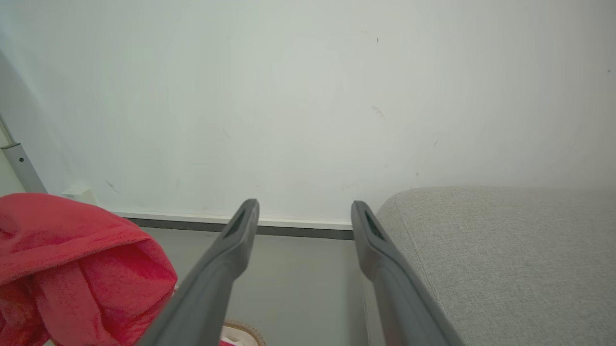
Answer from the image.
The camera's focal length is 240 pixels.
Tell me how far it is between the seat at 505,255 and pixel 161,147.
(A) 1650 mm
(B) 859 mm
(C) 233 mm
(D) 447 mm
(B)
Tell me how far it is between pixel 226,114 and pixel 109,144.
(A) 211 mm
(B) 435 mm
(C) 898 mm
(B)
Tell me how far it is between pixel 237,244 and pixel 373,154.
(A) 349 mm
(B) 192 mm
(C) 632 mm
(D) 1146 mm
(C)
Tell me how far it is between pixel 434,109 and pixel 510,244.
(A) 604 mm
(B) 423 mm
(B)
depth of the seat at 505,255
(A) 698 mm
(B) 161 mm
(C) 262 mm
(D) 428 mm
(C)
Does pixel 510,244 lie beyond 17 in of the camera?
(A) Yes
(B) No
(B)
